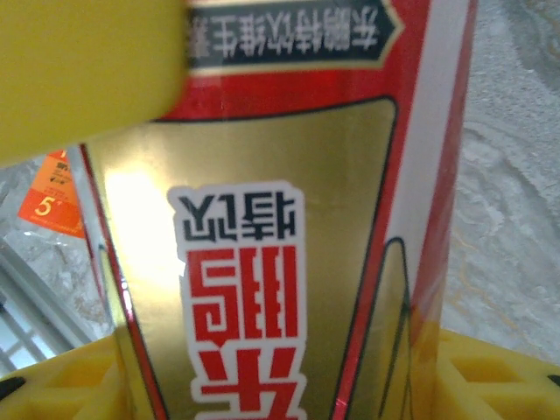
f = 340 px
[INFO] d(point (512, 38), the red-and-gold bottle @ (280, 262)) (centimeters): 27.4
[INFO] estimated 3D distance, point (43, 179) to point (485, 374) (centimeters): 30.1
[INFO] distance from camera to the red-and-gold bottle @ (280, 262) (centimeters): 5.2
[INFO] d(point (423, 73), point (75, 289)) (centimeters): 34.8
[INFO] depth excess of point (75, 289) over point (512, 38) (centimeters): 7.7
